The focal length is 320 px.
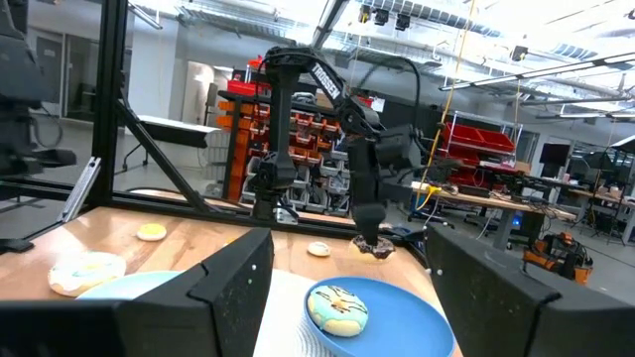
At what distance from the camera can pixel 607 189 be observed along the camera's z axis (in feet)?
12.762

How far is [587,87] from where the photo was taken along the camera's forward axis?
4.577 m

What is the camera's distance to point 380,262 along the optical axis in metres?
0.677

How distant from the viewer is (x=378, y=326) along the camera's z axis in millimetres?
432

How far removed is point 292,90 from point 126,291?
0.515 m

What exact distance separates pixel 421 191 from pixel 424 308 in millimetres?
1988

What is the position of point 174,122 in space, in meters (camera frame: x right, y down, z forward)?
(-2.137, -0.859, 4.729)

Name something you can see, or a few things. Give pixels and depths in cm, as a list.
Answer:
- plate (407,307): 47.4 cm
- chocolate-sprinkled donut (375,249): 64.0 cm
- teal donut (337,304): 41.1 cm

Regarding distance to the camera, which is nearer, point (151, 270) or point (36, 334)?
point (36, 334)

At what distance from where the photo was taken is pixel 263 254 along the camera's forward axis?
0.287 ft

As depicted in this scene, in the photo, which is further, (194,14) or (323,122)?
(194,14)

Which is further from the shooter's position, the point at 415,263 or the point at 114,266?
the point at 415,263

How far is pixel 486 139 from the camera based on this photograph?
3.590m

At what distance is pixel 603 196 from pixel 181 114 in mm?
5647

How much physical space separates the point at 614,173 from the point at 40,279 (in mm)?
5382

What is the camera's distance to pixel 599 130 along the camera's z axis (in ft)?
16.072

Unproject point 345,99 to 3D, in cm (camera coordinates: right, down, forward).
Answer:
(5.2, -15.2, 60.5)

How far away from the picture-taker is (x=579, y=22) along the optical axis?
3709 mm
